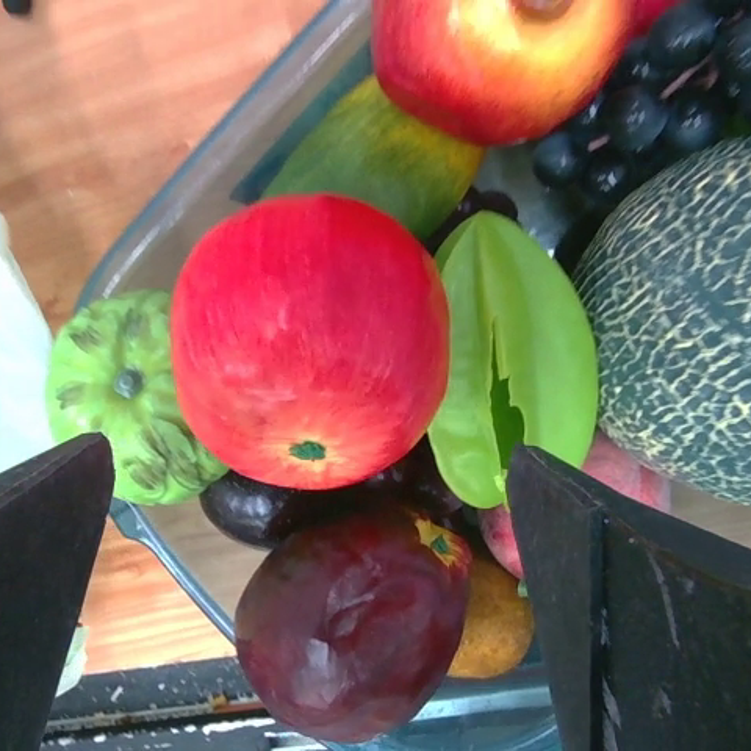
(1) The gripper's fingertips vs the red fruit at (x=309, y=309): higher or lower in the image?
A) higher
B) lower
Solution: B
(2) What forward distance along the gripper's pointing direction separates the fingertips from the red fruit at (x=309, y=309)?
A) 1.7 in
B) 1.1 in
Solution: B
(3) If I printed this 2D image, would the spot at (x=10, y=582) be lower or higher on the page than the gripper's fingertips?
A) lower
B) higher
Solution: A
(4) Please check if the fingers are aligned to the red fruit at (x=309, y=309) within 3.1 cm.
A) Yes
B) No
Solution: A
